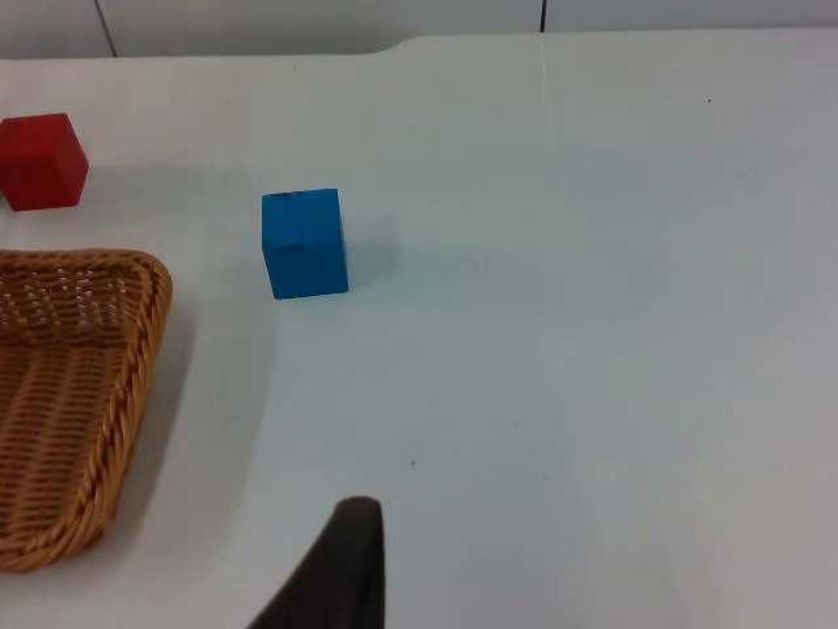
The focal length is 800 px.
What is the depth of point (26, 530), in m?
0.41
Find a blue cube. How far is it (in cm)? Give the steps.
Location: (305, 243)
Opposite edges: (298, 191), (308, 297)
Span in the image = sqrt((308 - 298)**2 + (297 - 191)**2) = 106 px
Real span ~ 6.9 cm
Distance = focal length * real span / span in the image = 800 * 6.9 / 106 = 52.1 cm
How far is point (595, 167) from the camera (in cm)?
60.5
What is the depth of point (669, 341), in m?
0.49
